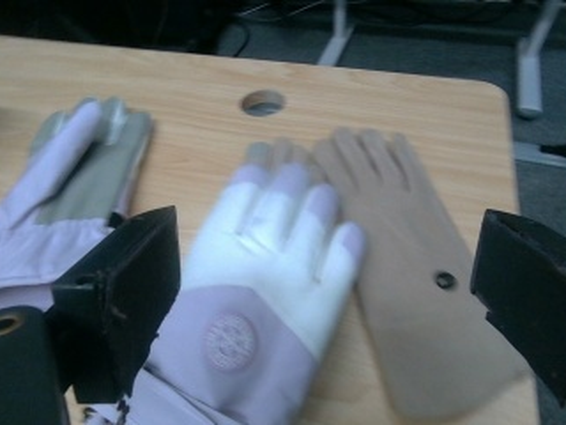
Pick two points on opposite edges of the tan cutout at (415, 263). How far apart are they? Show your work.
Actual size ≈ 8.7 cm
Opposite edges: (357, 293), (463, 239)
Apparent size = √((463 - 357)² + (293 - 239)²) = 119 px
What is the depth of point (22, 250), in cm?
27.2
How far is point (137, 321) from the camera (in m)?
0.072
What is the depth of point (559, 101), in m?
1.307
